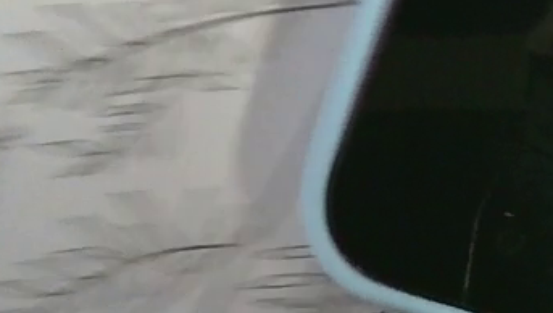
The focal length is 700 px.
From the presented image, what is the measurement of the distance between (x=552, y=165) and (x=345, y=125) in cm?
2.8

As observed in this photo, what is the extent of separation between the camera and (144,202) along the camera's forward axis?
0.335 feet

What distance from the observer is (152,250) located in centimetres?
10.4

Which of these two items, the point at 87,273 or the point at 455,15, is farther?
the point at 87,273

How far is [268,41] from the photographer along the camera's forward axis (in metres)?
0.09

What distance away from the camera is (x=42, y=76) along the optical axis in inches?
3.90

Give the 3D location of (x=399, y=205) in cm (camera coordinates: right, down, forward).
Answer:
(1.7, 0.7, 9.4)

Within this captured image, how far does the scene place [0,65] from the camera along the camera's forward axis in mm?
99

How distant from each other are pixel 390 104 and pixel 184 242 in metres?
0.04

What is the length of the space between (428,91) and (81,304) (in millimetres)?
59

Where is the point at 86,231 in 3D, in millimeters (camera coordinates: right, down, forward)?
(-26, 10, 105)

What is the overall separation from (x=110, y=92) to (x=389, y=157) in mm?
38

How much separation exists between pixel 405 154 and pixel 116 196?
1.60 inches

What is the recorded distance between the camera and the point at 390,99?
90 millimetres

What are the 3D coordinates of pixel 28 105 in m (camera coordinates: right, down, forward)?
(-0.033, -0.007, 0.101)

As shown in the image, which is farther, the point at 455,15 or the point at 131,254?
the point at 131,254

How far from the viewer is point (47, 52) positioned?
0.321ft

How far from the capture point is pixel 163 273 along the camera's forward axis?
0.345 feet

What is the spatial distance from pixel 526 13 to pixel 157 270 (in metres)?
0.06

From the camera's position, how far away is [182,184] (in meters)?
0.10
